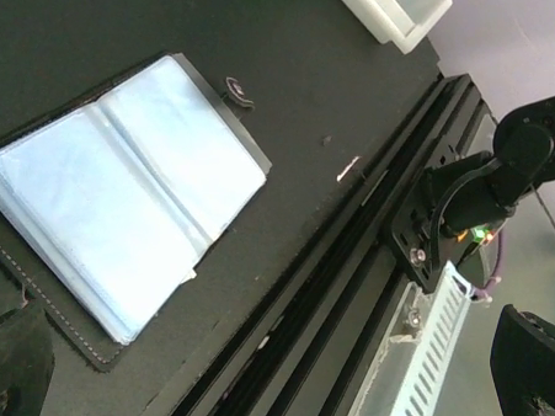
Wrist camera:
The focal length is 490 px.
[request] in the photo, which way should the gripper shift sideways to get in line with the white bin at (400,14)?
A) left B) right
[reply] B)
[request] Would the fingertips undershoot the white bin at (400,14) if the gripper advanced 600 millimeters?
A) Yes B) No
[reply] B)
